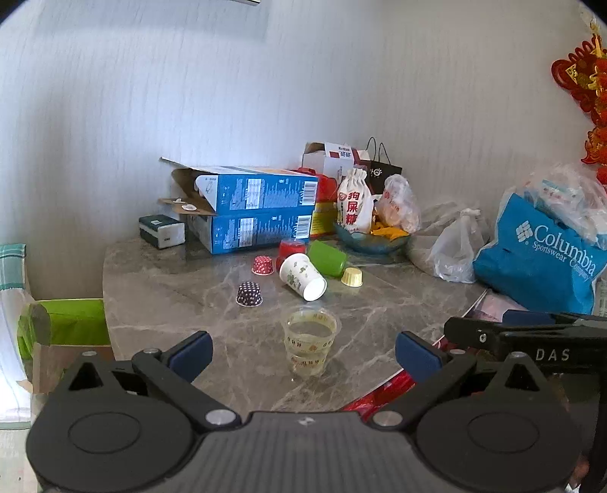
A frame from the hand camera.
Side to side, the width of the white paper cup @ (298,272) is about 6 cm.
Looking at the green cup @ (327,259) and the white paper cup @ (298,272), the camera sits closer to the white paper cup.
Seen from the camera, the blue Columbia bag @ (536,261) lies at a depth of 52 cm.
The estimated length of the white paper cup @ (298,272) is 10 cm.
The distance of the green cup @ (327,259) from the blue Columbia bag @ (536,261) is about 53 cm.
